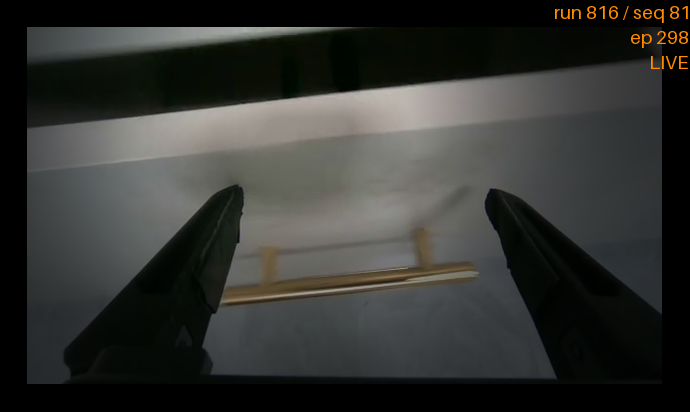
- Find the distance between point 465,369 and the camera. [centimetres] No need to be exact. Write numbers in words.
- Fifty-five centimetres.
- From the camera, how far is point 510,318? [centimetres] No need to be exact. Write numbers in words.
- Fifty-eight centimetres.
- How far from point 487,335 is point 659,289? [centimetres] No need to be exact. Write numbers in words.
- Thirty-three centimetres.
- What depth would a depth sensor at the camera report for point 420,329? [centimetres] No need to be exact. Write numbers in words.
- Fifty-nine centimetres.
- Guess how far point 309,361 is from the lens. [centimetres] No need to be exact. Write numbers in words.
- Fifty-eight centimetres.
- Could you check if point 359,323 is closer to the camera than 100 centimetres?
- Yes.
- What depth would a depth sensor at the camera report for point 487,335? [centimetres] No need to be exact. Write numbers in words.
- Fifty-seven centimetres.
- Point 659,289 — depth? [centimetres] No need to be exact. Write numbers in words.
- Fifty-nine centimetres.
